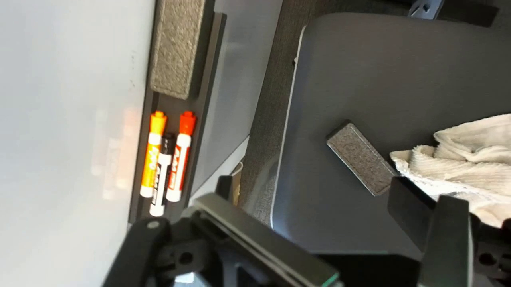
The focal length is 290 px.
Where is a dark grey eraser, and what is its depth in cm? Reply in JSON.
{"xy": [361, 157], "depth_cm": 45.7}
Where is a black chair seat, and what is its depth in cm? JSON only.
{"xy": [339, 79], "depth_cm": 47.1}
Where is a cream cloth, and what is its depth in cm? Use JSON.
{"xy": [479, 159], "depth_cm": 40.0}
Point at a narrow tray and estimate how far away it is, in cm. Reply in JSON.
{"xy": [171, 102], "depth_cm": 36.4}
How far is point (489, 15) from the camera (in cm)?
101.8
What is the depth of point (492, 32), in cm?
41.5
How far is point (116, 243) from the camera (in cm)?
43.7
